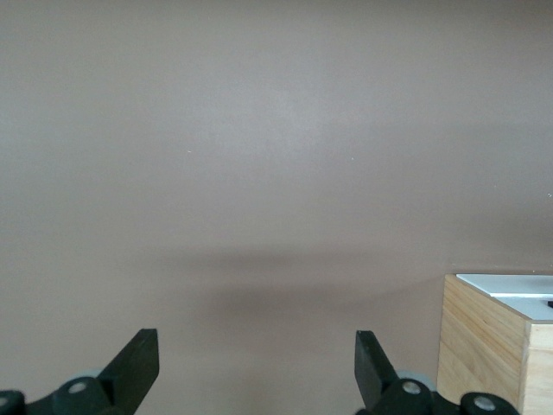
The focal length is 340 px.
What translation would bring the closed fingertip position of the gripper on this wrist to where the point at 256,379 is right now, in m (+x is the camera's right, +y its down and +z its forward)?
(-0.032, 0.244, 0.445)

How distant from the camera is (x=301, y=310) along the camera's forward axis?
0.597 metres

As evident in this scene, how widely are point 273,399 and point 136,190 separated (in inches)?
17.75

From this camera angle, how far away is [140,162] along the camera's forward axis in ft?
1.845

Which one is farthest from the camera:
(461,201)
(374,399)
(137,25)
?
(461,201)

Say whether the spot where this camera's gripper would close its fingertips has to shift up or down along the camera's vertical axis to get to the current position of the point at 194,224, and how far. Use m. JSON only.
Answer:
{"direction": "up", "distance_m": 0.040}

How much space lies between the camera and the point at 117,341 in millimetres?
594

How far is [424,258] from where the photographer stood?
0.593 meters

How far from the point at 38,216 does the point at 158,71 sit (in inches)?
12.63

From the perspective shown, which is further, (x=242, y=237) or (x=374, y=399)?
(x=242, y=237)

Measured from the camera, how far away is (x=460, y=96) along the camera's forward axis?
1.846 ft

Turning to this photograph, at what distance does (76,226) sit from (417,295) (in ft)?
2.004

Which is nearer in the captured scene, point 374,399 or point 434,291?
point 374,399

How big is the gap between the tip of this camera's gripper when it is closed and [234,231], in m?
0.421

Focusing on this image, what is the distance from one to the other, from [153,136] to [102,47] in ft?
0.535

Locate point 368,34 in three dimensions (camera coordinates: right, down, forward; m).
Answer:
(0.148, -0.293, 0.550)

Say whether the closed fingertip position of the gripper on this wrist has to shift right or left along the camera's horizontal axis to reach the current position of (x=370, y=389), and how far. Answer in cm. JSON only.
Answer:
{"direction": "right", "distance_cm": 4.5}

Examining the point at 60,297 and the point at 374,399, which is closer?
the point at 374,399

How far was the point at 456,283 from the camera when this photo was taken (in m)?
0.569

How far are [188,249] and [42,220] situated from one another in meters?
0.254

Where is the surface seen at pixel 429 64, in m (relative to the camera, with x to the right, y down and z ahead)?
(0.252, -0.246, 0.556)

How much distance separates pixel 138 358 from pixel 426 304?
1.908ft

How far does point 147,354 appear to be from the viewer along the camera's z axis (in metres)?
0.140

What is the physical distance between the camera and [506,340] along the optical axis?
44.7 centimetres

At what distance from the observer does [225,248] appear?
0.581 metres

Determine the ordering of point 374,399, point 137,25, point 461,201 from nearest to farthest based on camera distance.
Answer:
point 374,399, point 137,25, point 461,201

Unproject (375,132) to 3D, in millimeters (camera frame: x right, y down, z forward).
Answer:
(163, -133, 567)
